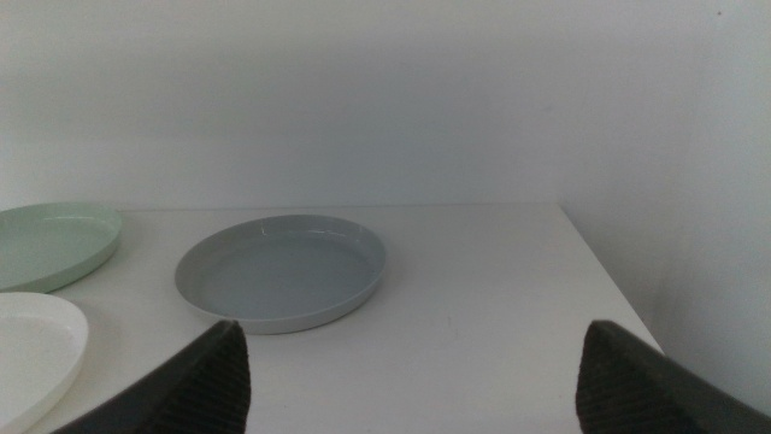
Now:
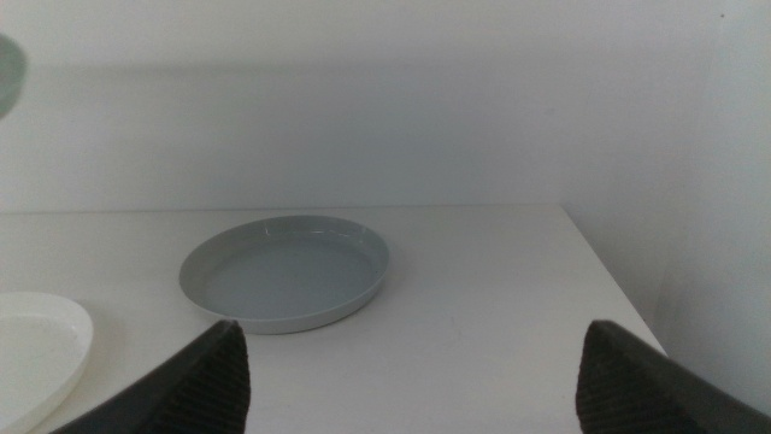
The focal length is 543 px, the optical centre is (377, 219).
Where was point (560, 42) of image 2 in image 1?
[558, 41]
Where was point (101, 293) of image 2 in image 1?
[97, 293]
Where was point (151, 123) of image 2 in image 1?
[147, 122]
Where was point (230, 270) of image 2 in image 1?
[227, 270]
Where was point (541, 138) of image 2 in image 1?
[539, 137]
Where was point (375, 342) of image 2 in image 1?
[372, 342]
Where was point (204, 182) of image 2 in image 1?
[201, 182]
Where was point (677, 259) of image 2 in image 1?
[675, 258]
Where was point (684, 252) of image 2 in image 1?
[682, 251]
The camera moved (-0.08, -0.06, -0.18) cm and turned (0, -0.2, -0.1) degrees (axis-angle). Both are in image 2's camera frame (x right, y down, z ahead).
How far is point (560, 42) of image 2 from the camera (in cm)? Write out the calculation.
In image 1: (558, 41)
Lens distortion: small
Corrected for the turn = (558, 41) rotated by (0, 0.2, 0.1) degrees = (560, 41)
Disparity in y = 41 - 42 = -1 px, too small to triangulate
Depth ≈ 57.4 cm
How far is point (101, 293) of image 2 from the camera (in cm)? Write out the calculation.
In image 1: (97, 293)
Lens distortion: small
Corrected for the turn = (97, 293) rotated by (0, 0.2, 0.1) degrees = (99, 292)
Disparity in x = 99 - 101 = -2 px, too small to triangulate
Depth ≈ 48.6 cm
